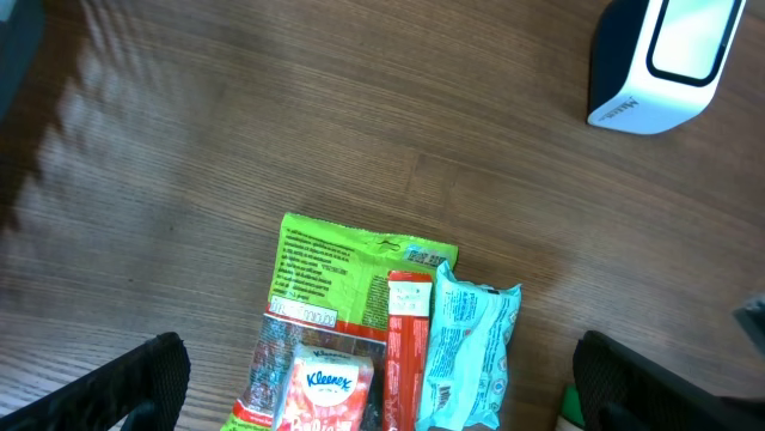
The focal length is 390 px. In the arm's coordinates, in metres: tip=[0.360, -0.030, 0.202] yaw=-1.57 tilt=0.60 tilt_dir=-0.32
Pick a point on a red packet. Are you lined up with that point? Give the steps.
Red packet: pixel (410, 285)
Where the gripper would land if lowered straight down: (324, 291)
Gap right in the image ≈ 0.063 m
Gap up in the image ≈ 0.004 m
Image right, in the arm's axes = (cos(yaw), sin(yaw)) = (cos(-1.57), sin(-1.57)) = (0.001, -1.000)
Image up, in the arm's axes = (-sin(yaw), cos(yaw)) = (1.000, 0.001)
Move = gap right × image right + gap up × image up = 0.063 × (0.001, -1.000) + 0.004 × (1.000, 0.001) = (0.004, -0.063) m
Target = tip + move = (0.360, -0.030) + (0.004, -0.063) = (0.364, -0.093) m
Distance to move = √(0.004² + (-0.063)²) = 0.063 m
Lined up (within 0.02 m)? 0.063 ≥ 0.02, so no
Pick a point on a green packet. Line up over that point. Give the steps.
Green packet: pixel (336, 259)
Where the gripper would land if lowered straight down: (324, 291)
Gap right in the image ≈ 0.008 m
Gap up in the image ≈ 0.023 m
Image right, in the arm's axes = (cos(yaw), sin(yaw)) = (cos(-1.57), sin(-1.57)) = (0.001, -1.000)
Image up, in the arm's axes = (-sin(yaw), cos(yaw)) = (1.000, 0.001)
Move = gap right × image right + gap up × image up = 0.008 × (0.001, -1.000) + 0.023 × (1.000, 0.001) = (0.023, -0.008) m
Target = tip + move = (0.360, -0.030) + (0.023, -0.008) = (0.383, -0.038) m
Distance to move = √(0.023² + (-0.008)²) = 0.024 m
Already lined up (within 0.02 m)? 0.024 ≥ 0.02, so no
